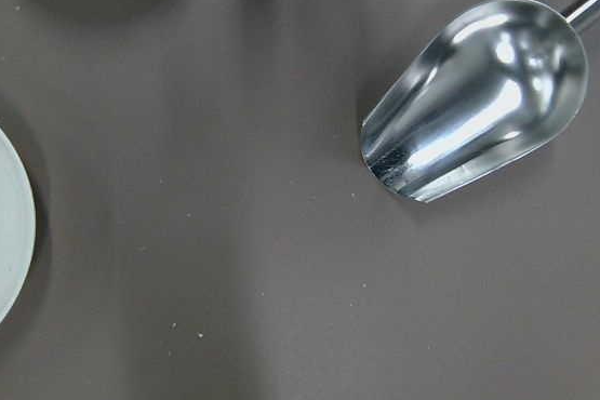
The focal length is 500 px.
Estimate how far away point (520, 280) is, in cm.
34.7
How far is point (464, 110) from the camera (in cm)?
32.9
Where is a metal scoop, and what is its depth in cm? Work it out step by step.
Pixel: (497, 85)
Edge pixels: (472, 8), (545, 143)
Size in pixels = √((545 − 472)² + (143 − 8)²) = 153 px
Physical size ≈ 9.9 cm
Distance = focal length × physical size ÷ size in pixels = 500 × 9.9 ÷ 153 = 32.4 cm
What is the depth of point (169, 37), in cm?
35.2
